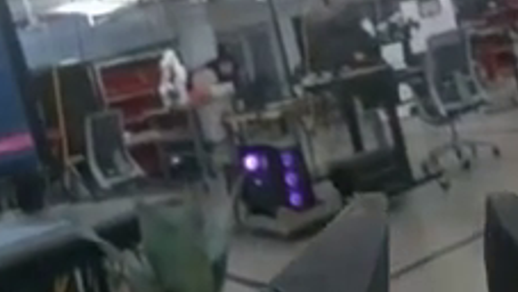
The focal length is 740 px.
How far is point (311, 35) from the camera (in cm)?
546.6
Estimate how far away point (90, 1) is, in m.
5.317
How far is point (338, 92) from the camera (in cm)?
533.2
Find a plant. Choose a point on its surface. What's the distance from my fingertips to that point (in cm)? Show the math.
Where the fingertips would meet: at (437, 216), depth ≈ 10.9 cm
Plant: at (176, 261), depth ≈ 71.9 cm
Ahead = object depth − fingertip depth = 71.9 − 10.9 = 61.0 cm
Right of the fingertips ≈ -19.4 cm
Down from the fingertips ≈ 14.8 cm
Total distance = √(ahead² + right² + down²) = √(61.0² + (-19.4)² + 14.8²) = 65.7 cm
